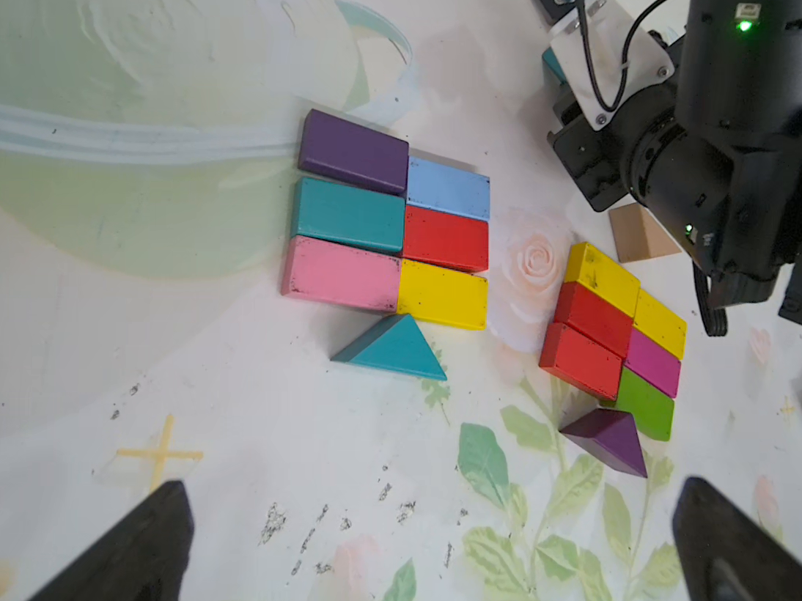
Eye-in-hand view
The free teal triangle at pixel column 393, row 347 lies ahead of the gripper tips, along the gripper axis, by 5 inches.
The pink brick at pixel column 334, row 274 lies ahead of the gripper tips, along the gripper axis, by 6 inches.
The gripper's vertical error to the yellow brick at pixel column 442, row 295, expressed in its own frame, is 3 inches down.
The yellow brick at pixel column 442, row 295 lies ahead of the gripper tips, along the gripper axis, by 7 inches.
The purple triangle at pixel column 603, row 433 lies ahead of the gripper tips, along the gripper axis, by 6 inches.
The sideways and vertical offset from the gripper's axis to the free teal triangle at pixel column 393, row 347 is 1 inch to the left and 3 inches down.
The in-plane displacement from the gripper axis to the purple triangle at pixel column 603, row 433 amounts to 4 inches to the right and 6 inches down.
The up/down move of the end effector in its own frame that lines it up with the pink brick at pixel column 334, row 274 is 2 inches down.
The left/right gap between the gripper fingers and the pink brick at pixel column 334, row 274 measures 2 inches to the left.
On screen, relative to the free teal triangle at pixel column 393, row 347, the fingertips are lower.
